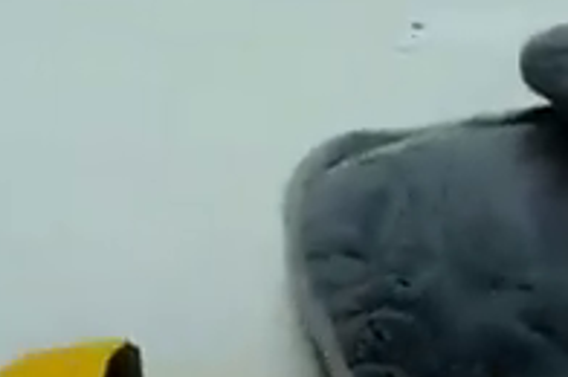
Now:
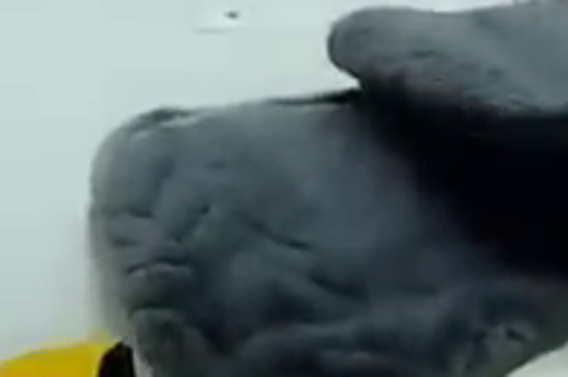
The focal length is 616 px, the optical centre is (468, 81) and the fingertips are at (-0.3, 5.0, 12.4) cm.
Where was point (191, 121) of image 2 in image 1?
[396, 148]
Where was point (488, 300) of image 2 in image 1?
out of view
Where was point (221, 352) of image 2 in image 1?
out of view
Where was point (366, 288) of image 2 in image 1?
out of view
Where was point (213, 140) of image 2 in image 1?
[421, 170]
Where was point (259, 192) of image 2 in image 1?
[473, 227]
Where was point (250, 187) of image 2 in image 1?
[464, 221]
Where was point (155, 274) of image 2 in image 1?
[377, 321]
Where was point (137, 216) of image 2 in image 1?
[350, 256]
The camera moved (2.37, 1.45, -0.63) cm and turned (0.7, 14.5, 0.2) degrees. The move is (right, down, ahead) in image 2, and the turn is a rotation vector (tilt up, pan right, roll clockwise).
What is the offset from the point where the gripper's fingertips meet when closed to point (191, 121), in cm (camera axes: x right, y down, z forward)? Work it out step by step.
Match in image 1: (396, 148)
Lens distortion: large, but it has little effect on this depth
Corrected for the turn = (396, 148) rotated by (-0.7, -14.5, -0.2) degrees = (230, 161)
Disparity in y = 161 - 121 = 40 px
Pixels from centre = 161 - 81 = 80 px
Depth = (focal length * move down - pixels from centre * move ahead) / disparity = (616 * 1.45 - 80 * (-0.63)) / 40 = (893.2 - (-50.4)) / 40 = 943.6 / 40 = 23.6 cm
Right of the camera ~ -11.5 cm
Down from the camera ~ 1.6 cm
From the fingertips = (right, down, depth) - fingertips = (-11.5, 1.6, 23.6) - (-0.3, 5.0, 12.4) = (-11.2, -3.4, 11.2) cm
If I closed now, would that point be between the fingertips? no
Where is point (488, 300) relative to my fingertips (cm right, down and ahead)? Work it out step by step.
Match in image 1: out of view, so can't triangulate
Estimated depth ~ 18.9 cm
Right of the camera ~ 0.6 cm
Down from the camera ~ 7.0 cm
From the fingertips = (right, down, depth) - fingertips = (0.6, 7.0, 18.9) - (-0.3, 5.0, 12.4) = (0.9, 2.0, 6.5) cm
If I closed now, would that point be between the fingertips? no
